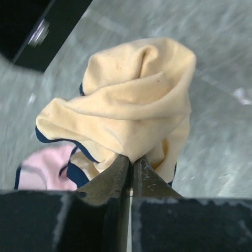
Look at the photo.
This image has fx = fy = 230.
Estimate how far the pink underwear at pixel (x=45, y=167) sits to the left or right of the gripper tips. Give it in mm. left 171 mm
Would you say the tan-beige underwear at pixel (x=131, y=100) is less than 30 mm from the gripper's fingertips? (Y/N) N
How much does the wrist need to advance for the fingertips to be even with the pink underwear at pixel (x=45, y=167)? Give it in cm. 11.7 cm
